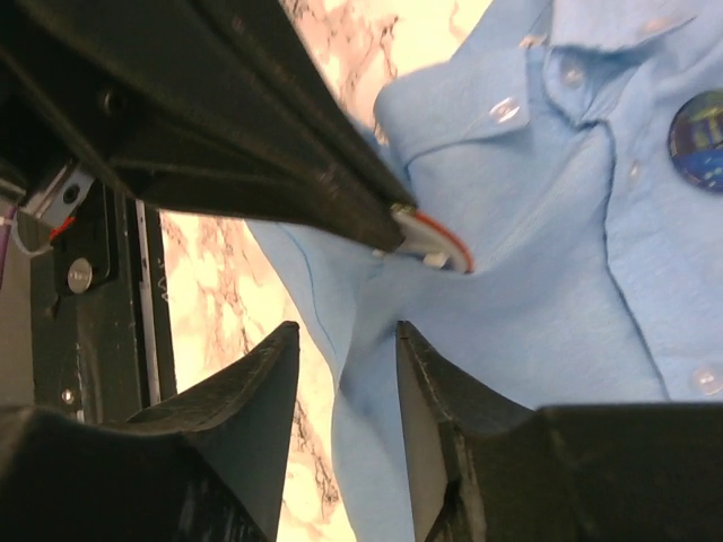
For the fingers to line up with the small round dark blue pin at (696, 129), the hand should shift 14.5 centimetres right.
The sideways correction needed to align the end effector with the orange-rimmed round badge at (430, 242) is 2.6 centimetres right.
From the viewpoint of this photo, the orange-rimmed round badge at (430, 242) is 13.1 centimetres away.
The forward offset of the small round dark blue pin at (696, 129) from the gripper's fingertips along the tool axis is 8.2 centimetres.
